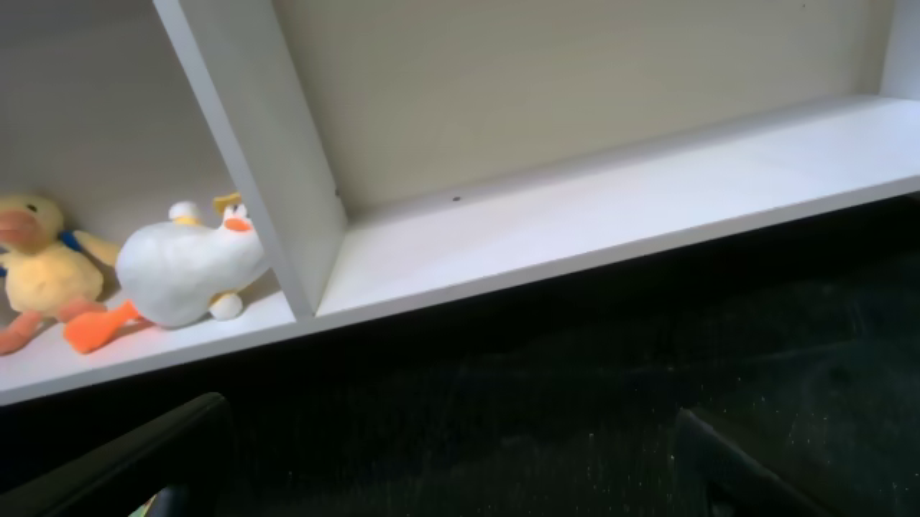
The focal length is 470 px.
If this photo were rotated 180 degrees, would the goose at column 180, row 266 end up left of centre?
No.
Splitting the image down the middle, would the left piece hold less or more of the white divider at column 259, row 144 than the right piece?
More.
If you pan a magnifier downward starting at the photo's top edge, which of the white divider at column 259, row 144 or the goose at column 180, row 266 does it pass over first?
The white divider.
Which side border of the image, left or right, has more space between it and the white divider at column 259, row 144?
Right.
